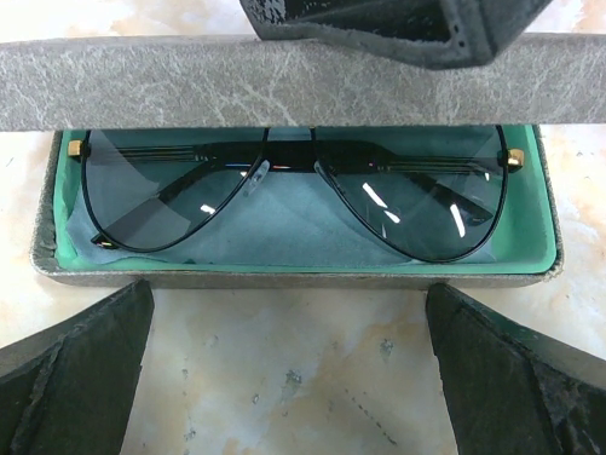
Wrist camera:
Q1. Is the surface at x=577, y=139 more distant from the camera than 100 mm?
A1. yes

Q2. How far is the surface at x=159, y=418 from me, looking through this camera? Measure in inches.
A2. Estimated at 5.5 in.

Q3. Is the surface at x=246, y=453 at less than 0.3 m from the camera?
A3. yes

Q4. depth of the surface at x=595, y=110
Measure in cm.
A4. 10.3 cm.

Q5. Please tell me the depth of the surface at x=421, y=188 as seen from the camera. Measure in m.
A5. It's 0.154 m away.

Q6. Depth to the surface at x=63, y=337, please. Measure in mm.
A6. Estimated at 98 mm.

